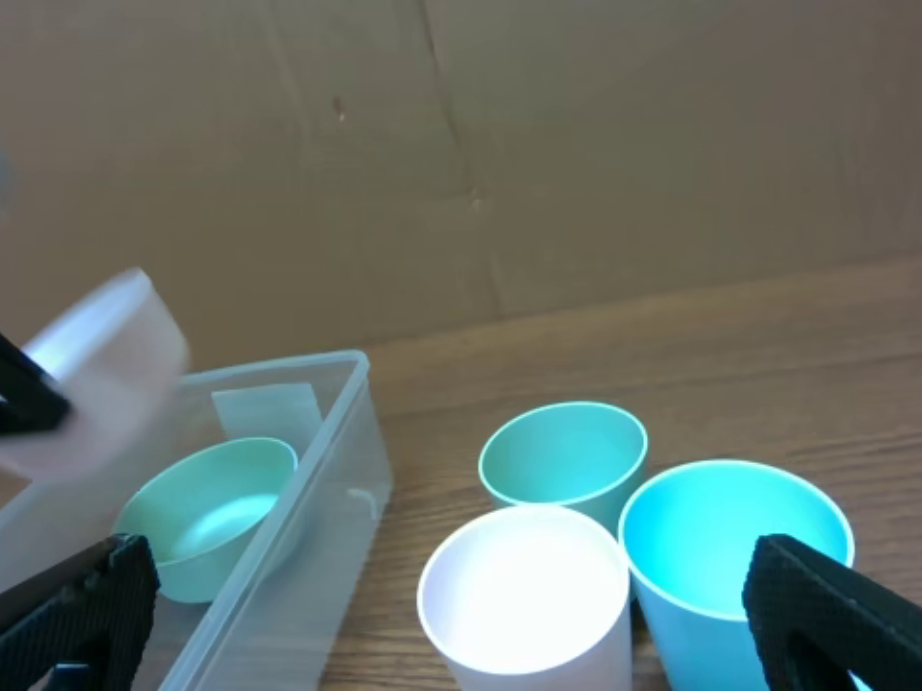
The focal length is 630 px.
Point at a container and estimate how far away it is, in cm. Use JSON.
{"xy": [248, 642], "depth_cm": 24.9}
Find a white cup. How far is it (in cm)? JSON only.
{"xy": [527, 578], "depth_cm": 23.6}
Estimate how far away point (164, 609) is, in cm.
38.3
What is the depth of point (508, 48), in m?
0.528
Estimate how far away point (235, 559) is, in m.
0.352
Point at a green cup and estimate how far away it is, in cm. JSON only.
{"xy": [565, 453], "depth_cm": 32.6}
